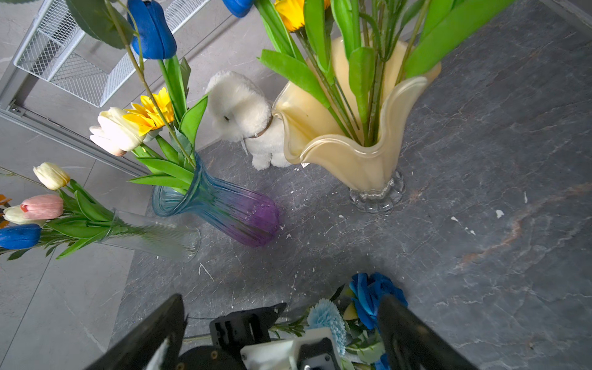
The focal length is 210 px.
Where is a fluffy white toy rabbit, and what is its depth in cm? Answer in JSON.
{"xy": [239, 107], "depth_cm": 34.1}
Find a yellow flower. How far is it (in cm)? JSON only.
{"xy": [145, 116], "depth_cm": 24.4}
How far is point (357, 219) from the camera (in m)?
0.363
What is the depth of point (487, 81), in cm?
34.1
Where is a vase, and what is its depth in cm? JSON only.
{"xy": [317, 143], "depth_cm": 18.0}
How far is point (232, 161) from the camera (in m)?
0.612
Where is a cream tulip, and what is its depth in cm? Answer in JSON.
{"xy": [54, 178], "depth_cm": 34.7}
